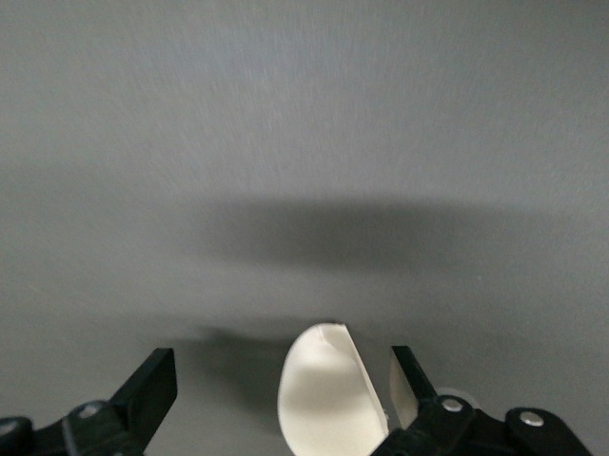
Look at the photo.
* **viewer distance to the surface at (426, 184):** 16.4 cm.
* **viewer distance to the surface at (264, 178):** 16.5 cm.
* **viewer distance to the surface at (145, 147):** 16.3 cm.
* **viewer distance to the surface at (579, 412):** 18.5 cm.
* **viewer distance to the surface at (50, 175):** 16.6 cm.
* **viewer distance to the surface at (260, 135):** 16.1 cm.
